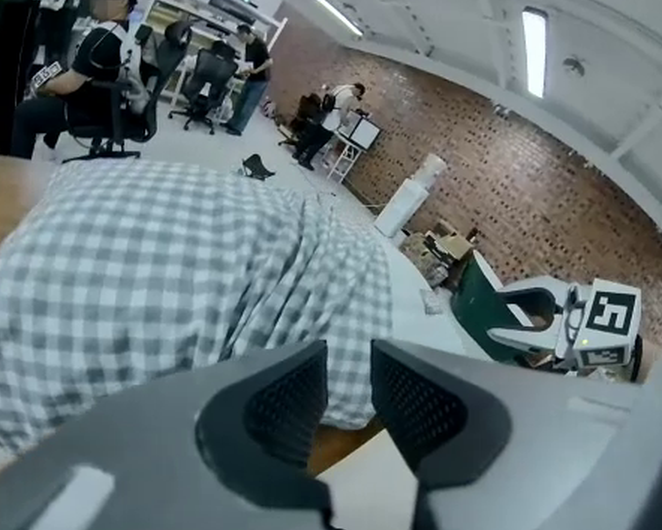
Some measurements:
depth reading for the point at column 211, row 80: 1.88 metres
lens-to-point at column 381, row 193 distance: 3.33 metres
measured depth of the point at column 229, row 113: 2.68 metres
